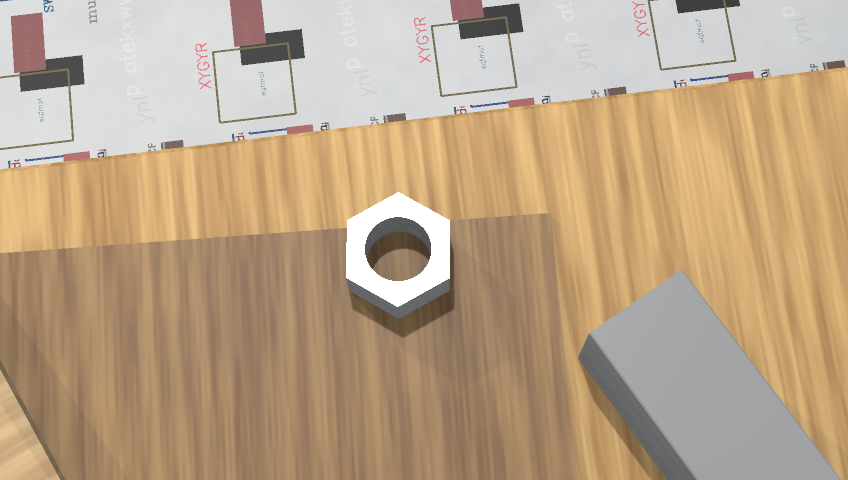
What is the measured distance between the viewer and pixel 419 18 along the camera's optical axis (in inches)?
48.00

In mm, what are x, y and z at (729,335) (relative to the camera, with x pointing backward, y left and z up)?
(-467, -90, -28)

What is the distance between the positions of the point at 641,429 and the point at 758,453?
0.129ft

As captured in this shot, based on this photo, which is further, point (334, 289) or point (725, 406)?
point (334, 289)

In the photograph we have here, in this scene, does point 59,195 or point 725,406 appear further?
point 59,195

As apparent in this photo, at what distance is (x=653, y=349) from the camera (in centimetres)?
46.6

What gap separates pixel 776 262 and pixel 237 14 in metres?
0.776

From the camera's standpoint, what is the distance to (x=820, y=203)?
1.695 ft

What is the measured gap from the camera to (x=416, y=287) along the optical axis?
1.606 feet

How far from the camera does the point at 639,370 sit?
1.522 ft

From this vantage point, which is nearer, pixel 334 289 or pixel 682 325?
pixel 682 325

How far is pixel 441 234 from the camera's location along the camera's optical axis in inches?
19.45

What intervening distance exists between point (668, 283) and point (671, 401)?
3.5 centimetres

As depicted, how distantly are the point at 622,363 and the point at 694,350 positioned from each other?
2.2cm

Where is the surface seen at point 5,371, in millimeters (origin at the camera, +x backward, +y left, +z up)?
(-498, 131, -41)

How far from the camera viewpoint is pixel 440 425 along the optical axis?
49.5 centimetres

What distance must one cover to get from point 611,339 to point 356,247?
8.5 centimetres

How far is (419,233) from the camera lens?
505 mm

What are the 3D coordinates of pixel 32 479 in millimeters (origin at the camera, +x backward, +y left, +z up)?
(-481, 119, -73)

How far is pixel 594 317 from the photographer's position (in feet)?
1.662

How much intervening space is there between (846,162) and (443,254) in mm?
139
